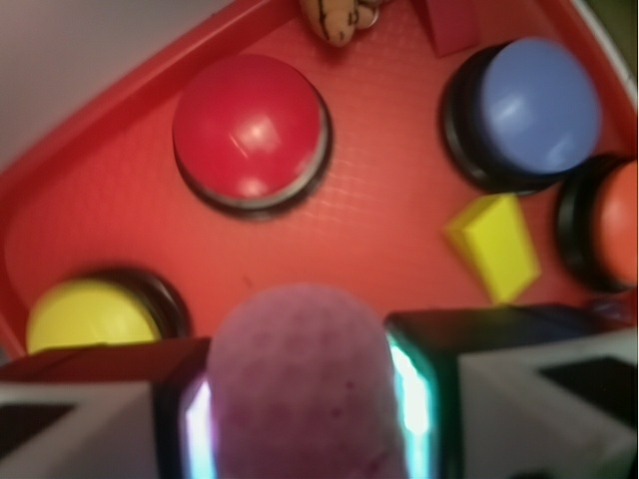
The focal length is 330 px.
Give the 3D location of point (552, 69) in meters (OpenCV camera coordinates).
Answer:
(0.129, -0.091, 0.157)

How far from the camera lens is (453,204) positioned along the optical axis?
19.5 centimetres

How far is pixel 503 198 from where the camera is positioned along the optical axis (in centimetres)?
17.5

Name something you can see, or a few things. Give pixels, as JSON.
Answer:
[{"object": "ball", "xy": [301, 383]}]

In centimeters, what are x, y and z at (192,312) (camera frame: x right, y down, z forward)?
(-6.5, 4.0, 19.2)

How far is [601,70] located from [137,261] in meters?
0.312

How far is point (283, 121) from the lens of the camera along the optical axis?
156 millimetres

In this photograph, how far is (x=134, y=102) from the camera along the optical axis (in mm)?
175

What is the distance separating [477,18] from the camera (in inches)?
7.38

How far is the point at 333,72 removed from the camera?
186 mm

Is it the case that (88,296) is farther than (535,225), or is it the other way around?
(535,225)

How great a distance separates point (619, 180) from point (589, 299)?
80 millimetres

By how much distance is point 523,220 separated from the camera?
7.73 inches

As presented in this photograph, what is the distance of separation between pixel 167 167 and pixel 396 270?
14.7cm

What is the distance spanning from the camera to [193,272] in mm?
190
